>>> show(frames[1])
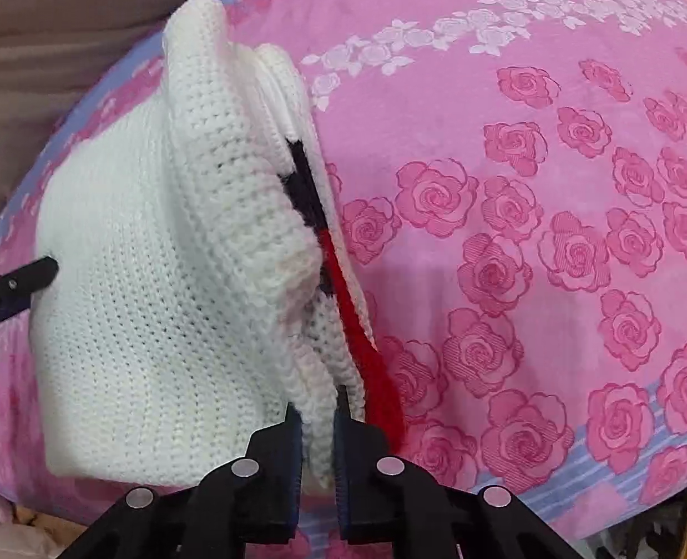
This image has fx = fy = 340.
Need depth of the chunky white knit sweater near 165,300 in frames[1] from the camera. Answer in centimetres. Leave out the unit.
13
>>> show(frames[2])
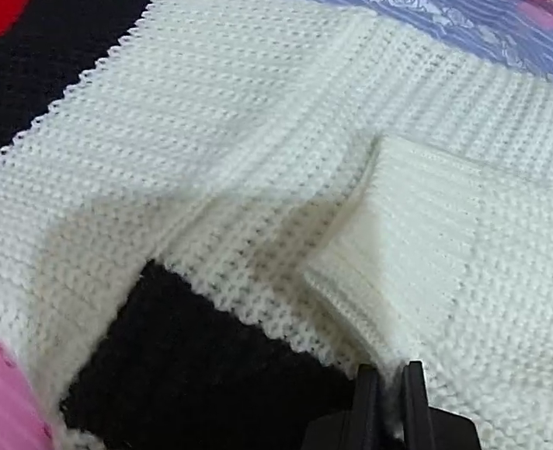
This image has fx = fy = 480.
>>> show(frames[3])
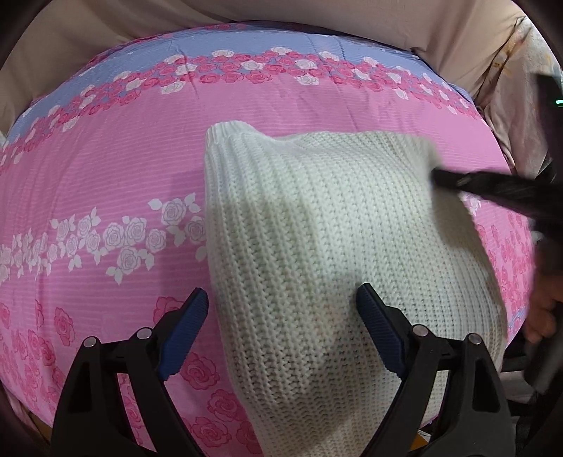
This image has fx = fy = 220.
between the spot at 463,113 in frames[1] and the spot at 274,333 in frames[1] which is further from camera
spot at 463,113 in frames[1]
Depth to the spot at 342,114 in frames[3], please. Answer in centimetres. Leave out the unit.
24
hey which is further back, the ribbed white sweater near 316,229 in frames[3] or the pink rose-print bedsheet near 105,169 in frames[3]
pink rose-print bedsheet
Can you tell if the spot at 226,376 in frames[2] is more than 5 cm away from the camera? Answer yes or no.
yes
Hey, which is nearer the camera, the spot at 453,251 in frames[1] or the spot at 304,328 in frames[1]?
spot at 304,328 in frames[1]
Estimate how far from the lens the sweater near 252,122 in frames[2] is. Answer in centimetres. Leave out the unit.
16
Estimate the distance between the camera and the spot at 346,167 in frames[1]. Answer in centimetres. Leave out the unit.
17
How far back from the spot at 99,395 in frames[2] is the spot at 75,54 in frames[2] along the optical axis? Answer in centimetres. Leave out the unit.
6
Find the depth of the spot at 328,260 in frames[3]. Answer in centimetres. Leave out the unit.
11
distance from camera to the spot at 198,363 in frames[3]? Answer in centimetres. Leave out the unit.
13
